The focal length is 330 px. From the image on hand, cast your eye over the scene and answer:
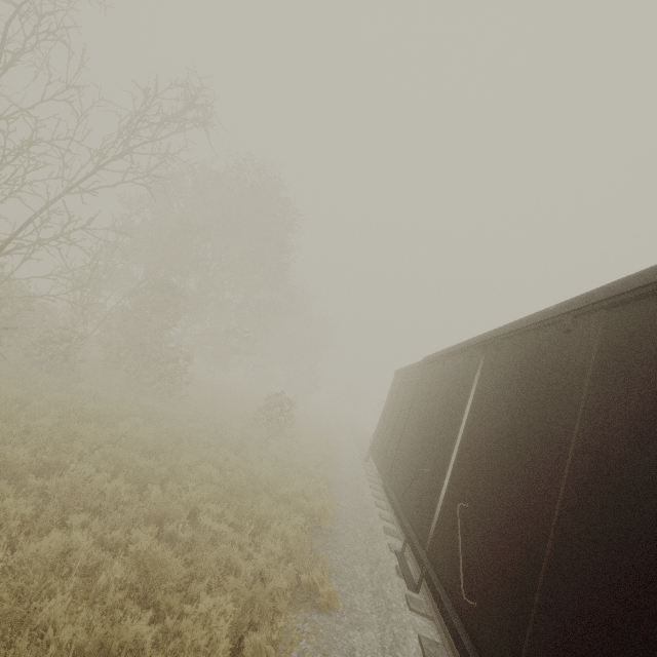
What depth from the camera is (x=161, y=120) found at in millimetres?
10477

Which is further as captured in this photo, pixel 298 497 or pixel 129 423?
pixel 129 423

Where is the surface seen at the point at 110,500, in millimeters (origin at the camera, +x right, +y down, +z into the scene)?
(-4244, 3345, 6391)

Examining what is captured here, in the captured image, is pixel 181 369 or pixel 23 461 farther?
pixel 181 369

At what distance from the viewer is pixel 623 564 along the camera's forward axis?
6.89 feet

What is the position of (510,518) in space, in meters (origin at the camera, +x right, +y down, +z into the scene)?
(1.83, 1.91, 3.30)

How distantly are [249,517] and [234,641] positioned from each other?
11.1 feet

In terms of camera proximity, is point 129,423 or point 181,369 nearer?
point 129,423

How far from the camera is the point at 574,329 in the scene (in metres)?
3.39

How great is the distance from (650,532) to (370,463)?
653 inches

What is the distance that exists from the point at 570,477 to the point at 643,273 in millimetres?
1756

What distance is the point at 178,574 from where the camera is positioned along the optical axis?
509cm

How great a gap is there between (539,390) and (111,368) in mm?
19234

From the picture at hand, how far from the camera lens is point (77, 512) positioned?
19.2 ft

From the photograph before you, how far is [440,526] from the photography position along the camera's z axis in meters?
4.76

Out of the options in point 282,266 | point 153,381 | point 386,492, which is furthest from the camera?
point 282,266

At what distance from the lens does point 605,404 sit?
8.83 ft

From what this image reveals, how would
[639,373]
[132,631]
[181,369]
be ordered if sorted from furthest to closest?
[181,369] → [132,631] → [639,373]

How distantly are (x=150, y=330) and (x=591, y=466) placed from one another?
17.9 m

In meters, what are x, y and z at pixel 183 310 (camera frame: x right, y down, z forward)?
(-8.48, -1.05, 19.17)

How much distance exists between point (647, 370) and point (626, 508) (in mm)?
995

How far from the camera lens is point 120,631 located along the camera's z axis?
11.2 ft

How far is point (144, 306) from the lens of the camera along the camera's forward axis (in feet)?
55.7
